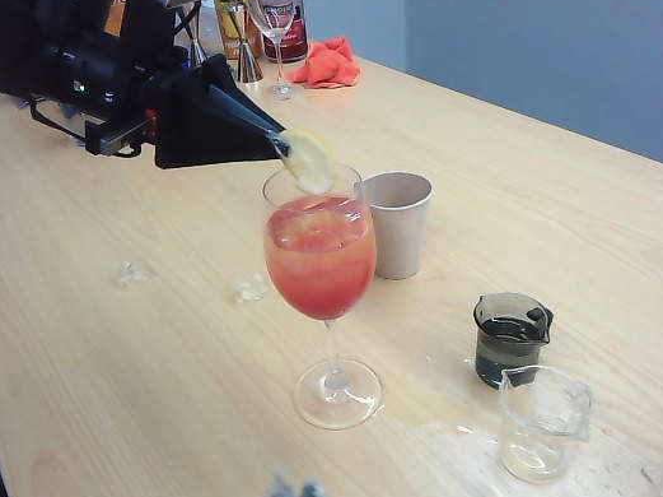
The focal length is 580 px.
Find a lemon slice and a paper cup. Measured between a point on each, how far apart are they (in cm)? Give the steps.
Lemon slice: pixel (309, 162), depth ~ 38.7 cm
Paper cup: pixel (397, 195), depth ~ 60.8 cm
Difference in the image plane ~ 7.6 cm
Depth difference = 60.8 - 38.7 = 22.1 cm
Total distance = sqrt(difference in the image plane**2 + depth difference**2) = sqrt(7.6**2 + 22.1**2) = 23.4 cm
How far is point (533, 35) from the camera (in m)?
1.665
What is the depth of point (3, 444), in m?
0.474
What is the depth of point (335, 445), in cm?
45.1
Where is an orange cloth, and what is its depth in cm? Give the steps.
Position in the image: (328, 68)
Opposite edges: (318, 42), (325, 87)
Span in the image = sqrt((325 - 318)**2 + (87 - 42)**2) = 46 px
Real span ~ 8.9 cm
Depth = focal length * real span / span in the image = 580 * 8.9 / 46 = 112.2 cm
